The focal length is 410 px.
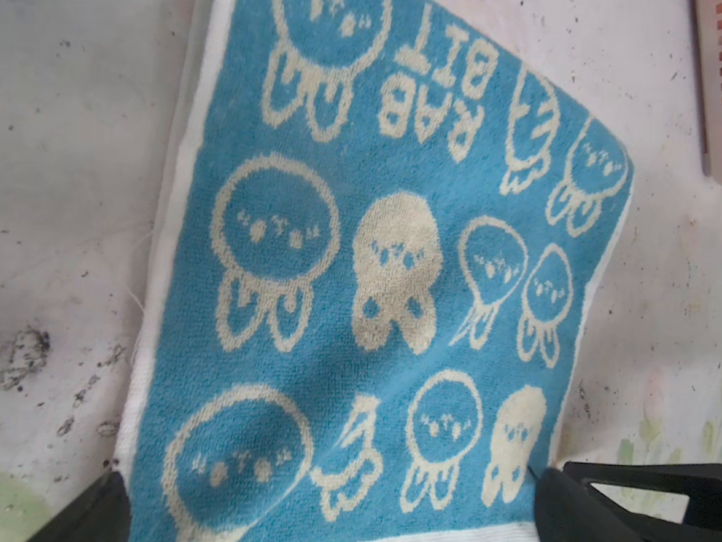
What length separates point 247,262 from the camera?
14.4 cm

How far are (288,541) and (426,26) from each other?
204 millimetres

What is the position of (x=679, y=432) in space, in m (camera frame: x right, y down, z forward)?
(0.288, 0.136, 0.400)

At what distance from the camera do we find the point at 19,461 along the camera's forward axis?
0.392 feet

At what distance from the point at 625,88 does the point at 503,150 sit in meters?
0.154

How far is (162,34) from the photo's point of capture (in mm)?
129

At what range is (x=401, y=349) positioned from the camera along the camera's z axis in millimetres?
181

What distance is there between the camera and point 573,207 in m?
0.246

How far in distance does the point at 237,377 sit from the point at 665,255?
0.354 metres

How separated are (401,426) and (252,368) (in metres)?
0.081

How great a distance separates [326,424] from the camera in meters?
0.165

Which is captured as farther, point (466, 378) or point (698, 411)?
point (698, 411)

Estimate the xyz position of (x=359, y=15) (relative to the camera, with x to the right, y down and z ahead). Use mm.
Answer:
(-1, -88, 151)

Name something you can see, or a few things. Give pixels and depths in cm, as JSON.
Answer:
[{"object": "towel", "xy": [365, 289], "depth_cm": 17.1}]

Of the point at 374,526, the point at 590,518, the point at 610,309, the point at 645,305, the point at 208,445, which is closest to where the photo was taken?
the point at 590,518

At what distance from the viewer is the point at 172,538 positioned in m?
0.137

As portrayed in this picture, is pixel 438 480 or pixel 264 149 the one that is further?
pixel 438 480

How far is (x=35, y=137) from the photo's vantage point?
11.4cm
